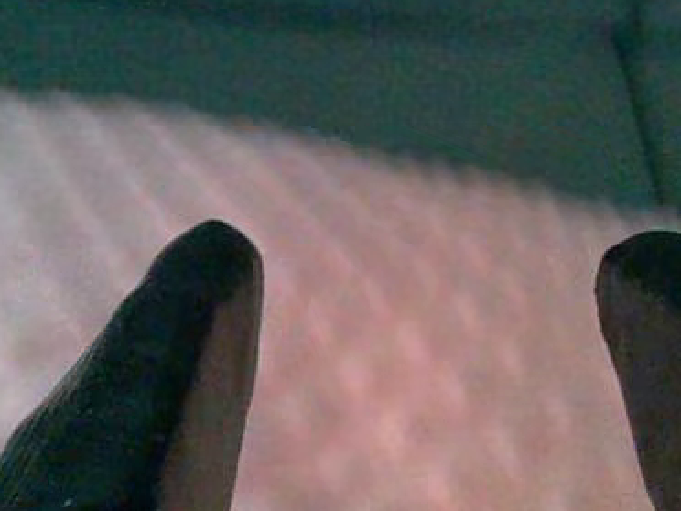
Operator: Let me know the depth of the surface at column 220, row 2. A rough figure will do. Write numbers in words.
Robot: four hundred thirty-seven millimetres
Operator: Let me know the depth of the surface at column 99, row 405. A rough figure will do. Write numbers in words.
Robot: sixty-five millimetres
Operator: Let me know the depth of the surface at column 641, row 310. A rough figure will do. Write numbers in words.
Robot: ninety-one millimetres
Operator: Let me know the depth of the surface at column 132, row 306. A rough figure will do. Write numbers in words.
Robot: seventy-eight millimetres
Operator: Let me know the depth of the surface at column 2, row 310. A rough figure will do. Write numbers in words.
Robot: two hundred six millimetres
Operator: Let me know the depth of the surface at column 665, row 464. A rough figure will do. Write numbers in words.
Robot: eighty-six millimetres
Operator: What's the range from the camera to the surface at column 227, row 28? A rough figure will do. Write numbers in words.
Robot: four hundred thirty-eight millimetres
